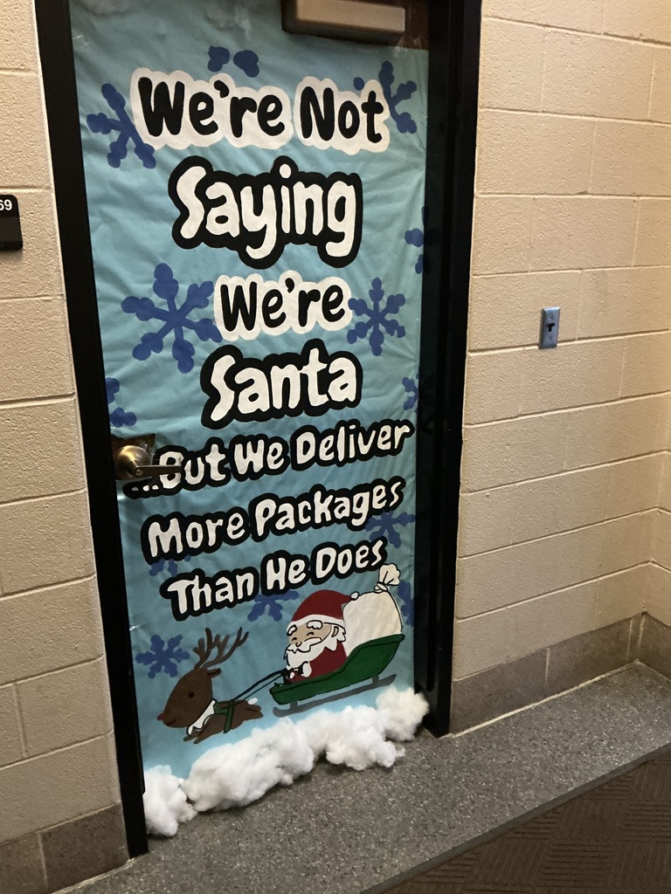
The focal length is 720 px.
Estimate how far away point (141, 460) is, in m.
1.640
